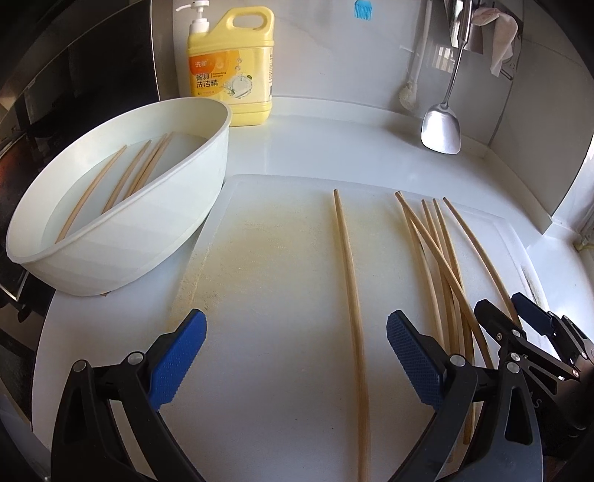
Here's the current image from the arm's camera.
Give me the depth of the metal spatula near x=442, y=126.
312 mm
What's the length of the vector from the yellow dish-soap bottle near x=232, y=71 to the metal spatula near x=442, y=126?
373 mm
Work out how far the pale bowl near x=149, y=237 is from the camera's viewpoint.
127 mm
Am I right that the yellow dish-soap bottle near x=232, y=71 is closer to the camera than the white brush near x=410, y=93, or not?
Yes
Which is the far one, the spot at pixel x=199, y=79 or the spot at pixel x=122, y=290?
The spot at pixel x=199, y=79
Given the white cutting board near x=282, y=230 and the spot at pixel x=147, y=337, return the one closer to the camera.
The spot at pixel x=147, y=337
